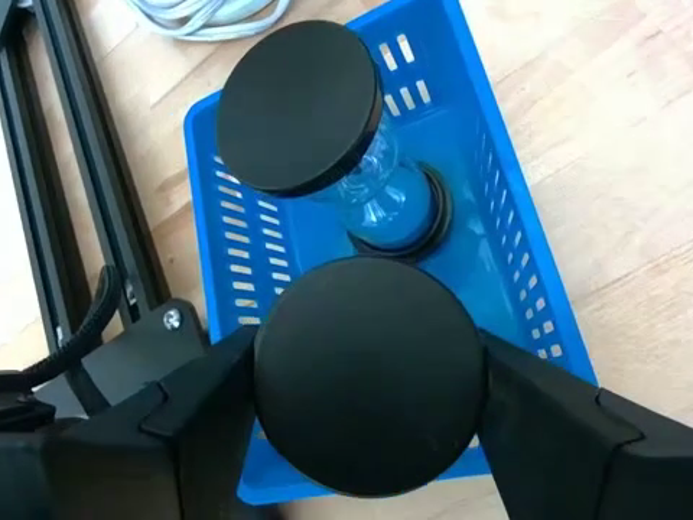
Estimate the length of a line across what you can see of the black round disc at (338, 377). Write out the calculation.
True size ≈ 4.3 cm
Edges: (254, 377), (484, 377)
Size in the image = 484 - 254 = 230 px
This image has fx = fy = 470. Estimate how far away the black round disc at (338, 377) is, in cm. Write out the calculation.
Distance = focal length · true size / size in the image = 470 · 4.3 / 230 = 8.8 cm
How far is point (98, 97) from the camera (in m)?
0.302
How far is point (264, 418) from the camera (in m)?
0.088
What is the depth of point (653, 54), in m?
0.176
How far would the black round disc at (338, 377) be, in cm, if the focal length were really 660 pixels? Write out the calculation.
Distance = focal length · true size / size in the image = 660 · 4.3 / 230 = 12.3 cm
